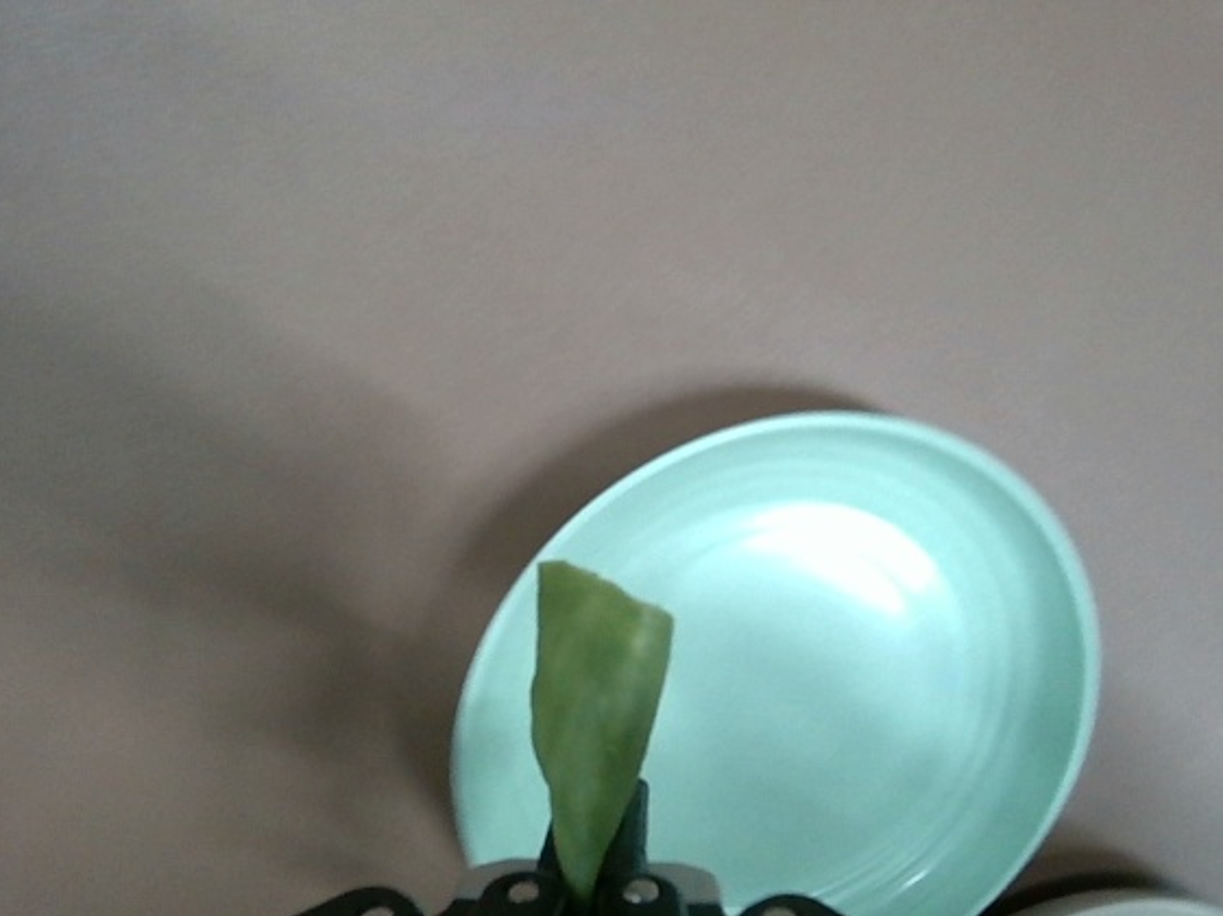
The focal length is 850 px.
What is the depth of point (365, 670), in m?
0.233
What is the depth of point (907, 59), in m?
0.218
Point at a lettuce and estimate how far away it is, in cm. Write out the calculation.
Pixel: (589, 731)
Edges: (588, 900), (605, 582)
Span in the image = √((605 - 588)² + (900 - 582)²) = 318 px
True span ≈ 4.8 cm
Depth = focal length · true span / span in the image = 850 · 4.8 / 318 = 12.8 cm
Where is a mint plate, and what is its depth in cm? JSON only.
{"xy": [910, 653], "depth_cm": 25.7}
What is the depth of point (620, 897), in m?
0.116
